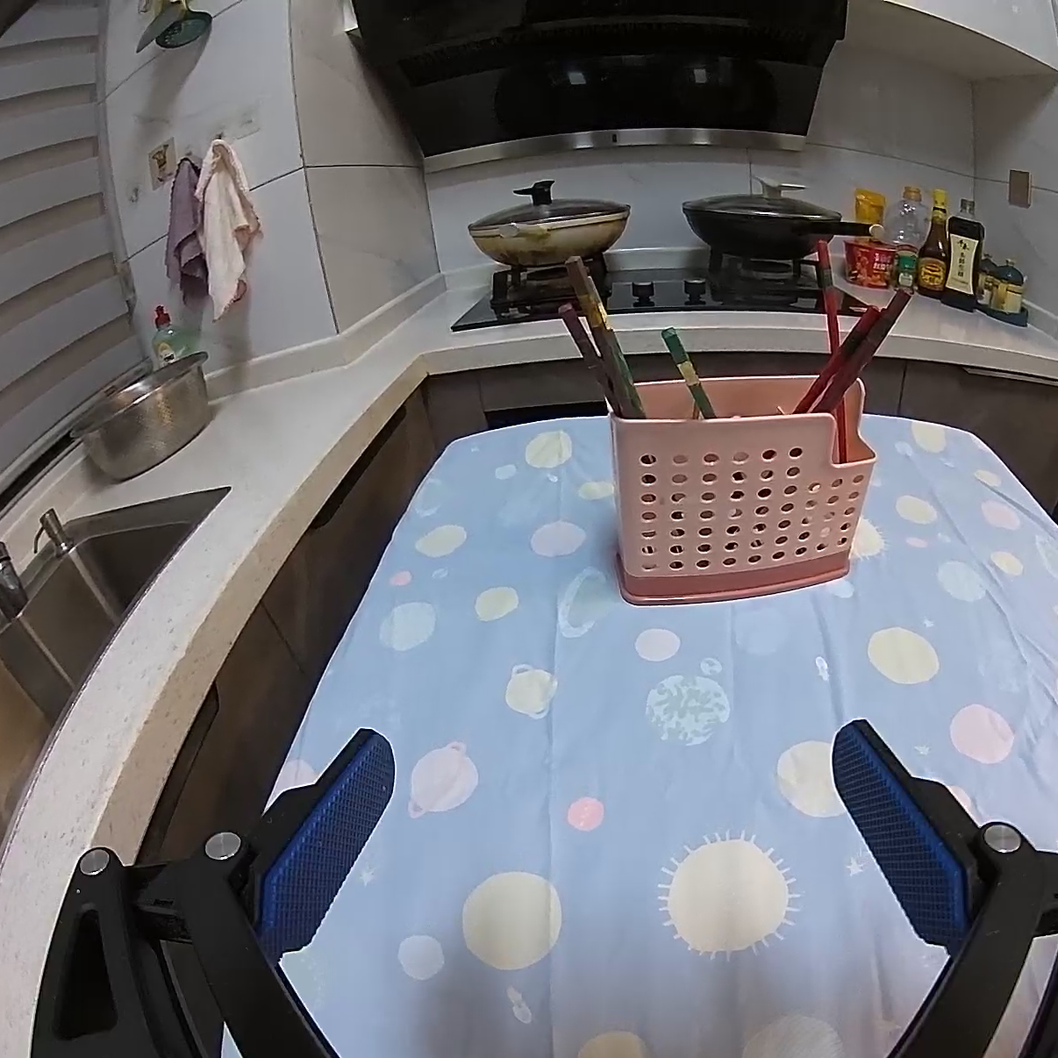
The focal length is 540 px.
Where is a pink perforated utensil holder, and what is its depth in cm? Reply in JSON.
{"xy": [740, 504], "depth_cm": 33.9}
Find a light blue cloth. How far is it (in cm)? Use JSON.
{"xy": [736, 968], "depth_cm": 19.9}
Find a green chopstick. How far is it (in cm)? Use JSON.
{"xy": [668, 334], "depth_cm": 24.5}
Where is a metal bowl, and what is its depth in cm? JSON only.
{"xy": [166, 418], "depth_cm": 57.3}
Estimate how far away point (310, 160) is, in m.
0.557
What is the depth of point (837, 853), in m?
0.238
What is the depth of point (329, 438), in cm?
53.8
